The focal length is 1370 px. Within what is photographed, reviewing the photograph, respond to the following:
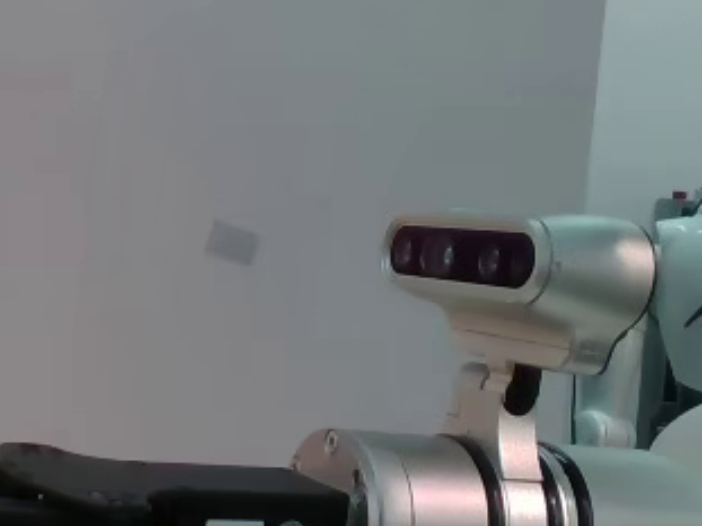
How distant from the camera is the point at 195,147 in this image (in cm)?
80.4

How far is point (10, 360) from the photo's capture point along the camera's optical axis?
81.5 centimetres

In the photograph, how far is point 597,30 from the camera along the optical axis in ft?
2.541

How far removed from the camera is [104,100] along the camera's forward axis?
817mm

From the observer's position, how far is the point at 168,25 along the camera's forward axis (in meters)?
0.813

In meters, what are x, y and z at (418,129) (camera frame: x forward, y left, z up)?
(0.781, -0.038, 0.076)

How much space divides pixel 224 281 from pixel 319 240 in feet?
0.198

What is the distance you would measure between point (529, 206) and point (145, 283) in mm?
226

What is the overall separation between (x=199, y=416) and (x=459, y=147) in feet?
0.702

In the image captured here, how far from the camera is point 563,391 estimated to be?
0.773 metres

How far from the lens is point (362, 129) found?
0.787 meters

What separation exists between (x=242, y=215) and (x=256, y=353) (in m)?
0.080

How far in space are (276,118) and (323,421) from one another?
0.579 ft

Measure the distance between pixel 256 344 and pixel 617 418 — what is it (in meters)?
1.545

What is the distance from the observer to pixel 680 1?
2.509 meters

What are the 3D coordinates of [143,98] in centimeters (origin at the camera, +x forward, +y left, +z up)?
(81.2, 12.2, 9.7)

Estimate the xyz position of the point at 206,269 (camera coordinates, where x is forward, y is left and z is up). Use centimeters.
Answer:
(79.6, 8.4, -0.4)

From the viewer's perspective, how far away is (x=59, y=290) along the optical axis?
0.813m
